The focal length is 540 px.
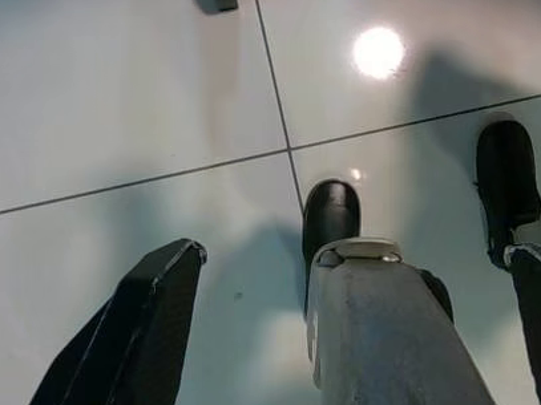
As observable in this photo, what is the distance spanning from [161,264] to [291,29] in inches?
21.95

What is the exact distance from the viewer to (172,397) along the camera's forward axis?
0.09 metres

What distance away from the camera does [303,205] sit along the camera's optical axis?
64.1 centimetres

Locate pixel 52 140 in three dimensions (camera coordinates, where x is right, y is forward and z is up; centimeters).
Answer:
(-24.7, 63.4, 7.2)

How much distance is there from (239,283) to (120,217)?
160 millimetres

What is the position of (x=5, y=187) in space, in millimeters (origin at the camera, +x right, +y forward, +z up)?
(-302, 644, 18)

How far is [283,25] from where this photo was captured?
0.61m

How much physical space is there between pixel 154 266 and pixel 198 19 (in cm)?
56.1

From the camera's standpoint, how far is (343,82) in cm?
62.0

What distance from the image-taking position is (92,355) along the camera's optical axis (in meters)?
0.08

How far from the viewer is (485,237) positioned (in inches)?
25.29

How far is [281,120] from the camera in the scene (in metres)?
0.63

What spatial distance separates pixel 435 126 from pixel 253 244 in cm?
25.9

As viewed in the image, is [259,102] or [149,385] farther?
[259,102]

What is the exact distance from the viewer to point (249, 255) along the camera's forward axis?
2.133 feet

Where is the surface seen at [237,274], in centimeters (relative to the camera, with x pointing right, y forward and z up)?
(-3.9, 65.3, -8.5)

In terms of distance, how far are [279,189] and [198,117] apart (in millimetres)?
125

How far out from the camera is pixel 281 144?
24.84 inches

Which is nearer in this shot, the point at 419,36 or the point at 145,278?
the point at 145,278

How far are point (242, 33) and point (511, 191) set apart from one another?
0.36 meters

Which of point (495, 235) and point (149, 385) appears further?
point (495, 235)
